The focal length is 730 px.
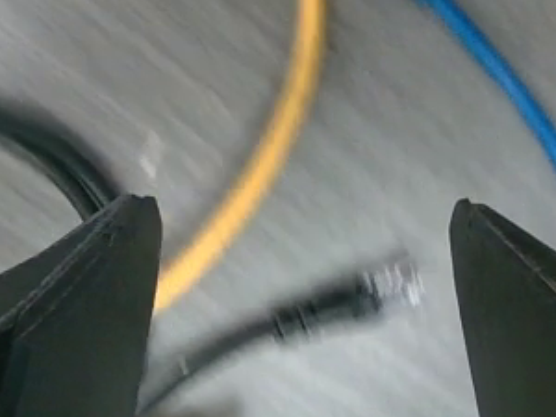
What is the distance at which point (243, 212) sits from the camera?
20.8 cm

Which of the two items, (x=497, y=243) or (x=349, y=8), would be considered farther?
(x=349, y=8)

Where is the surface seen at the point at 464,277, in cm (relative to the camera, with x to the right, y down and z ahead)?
(3.5, 1.3, 13.6)

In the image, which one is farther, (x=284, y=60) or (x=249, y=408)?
(x=249, y=408)

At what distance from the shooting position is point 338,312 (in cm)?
22.3

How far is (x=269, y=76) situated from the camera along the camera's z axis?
199 mm

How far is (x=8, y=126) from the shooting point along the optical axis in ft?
0.654

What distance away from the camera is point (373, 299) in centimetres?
22.3

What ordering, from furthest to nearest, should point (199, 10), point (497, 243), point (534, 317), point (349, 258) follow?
point (349, 258) → point (199, 10) → point (497, 243) → point (534, 317)

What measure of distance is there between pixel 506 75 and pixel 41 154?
131mm

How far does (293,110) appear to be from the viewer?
199 millimetres

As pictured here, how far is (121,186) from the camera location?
8.17 inches

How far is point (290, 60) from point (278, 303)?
2.86 inches

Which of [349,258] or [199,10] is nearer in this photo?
[199,10]

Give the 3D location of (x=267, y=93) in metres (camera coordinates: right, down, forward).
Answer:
(-0.003, -0.032, 0.200)

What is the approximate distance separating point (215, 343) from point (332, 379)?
3.8 cm

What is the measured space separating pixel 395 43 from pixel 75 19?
0.087 metres

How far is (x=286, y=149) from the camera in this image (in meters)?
0.206

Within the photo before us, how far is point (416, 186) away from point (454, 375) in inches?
2.55

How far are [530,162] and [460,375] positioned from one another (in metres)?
0.072

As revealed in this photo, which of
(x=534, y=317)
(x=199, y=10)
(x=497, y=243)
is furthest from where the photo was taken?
(x=199, y=10)

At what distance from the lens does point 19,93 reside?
0.197 meters

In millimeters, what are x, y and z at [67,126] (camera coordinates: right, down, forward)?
(-57, -23, 201)
